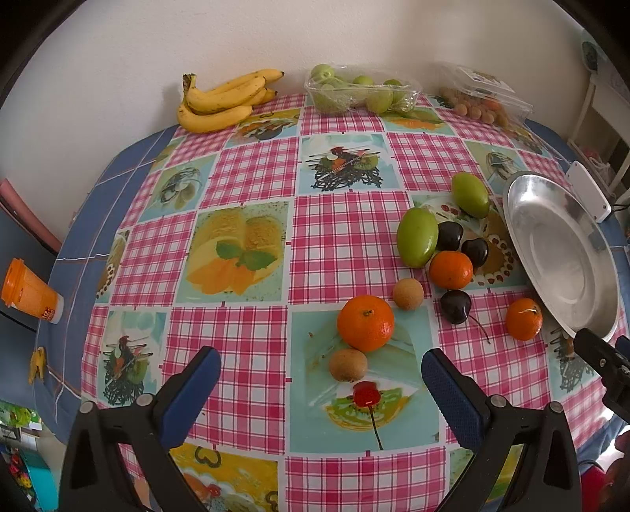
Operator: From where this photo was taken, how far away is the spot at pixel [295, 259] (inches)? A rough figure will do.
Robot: About 9 inches.
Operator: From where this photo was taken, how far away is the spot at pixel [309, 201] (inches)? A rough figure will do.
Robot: About 10 inches.
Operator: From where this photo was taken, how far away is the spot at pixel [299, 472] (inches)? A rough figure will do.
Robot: About 5 inches.
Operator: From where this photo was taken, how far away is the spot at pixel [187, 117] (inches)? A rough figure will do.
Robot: About 13 inches.
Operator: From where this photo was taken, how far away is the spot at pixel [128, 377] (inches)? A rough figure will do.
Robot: About 7 inches.
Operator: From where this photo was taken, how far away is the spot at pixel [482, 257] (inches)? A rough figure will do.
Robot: About 7 inches.
